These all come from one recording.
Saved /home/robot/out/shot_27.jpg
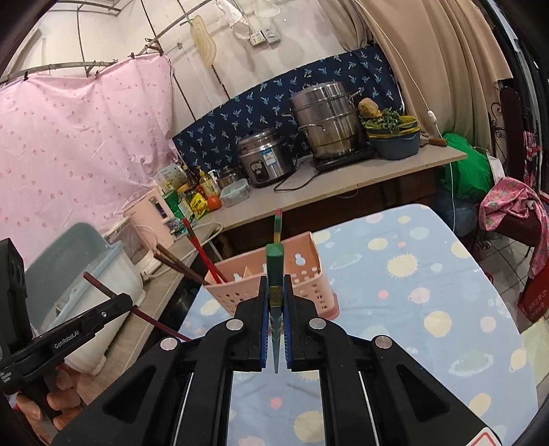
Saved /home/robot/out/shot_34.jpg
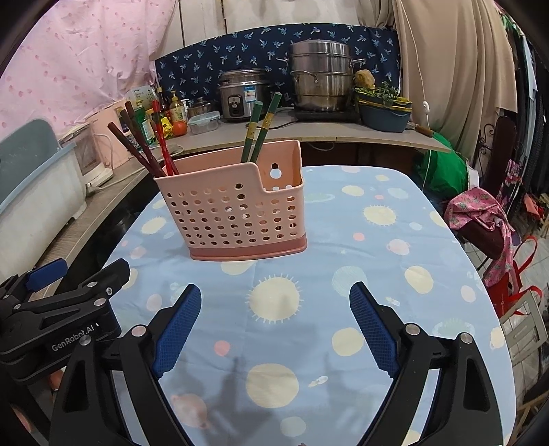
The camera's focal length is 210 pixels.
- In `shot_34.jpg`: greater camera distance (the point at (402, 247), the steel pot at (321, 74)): The steel pot at (321, 74).
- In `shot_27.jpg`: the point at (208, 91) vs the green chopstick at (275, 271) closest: The green chopstick at (275, 271).
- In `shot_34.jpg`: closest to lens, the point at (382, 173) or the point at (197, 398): The point at (197, 398).
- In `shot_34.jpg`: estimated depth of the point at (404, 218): 335 mm.
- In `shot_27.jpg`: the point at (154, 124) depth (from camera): 1018 mm.
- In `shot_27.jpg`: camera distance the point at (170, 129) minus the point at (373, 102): 398 mm.
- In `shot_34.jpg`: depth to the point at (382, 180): 445 mm.
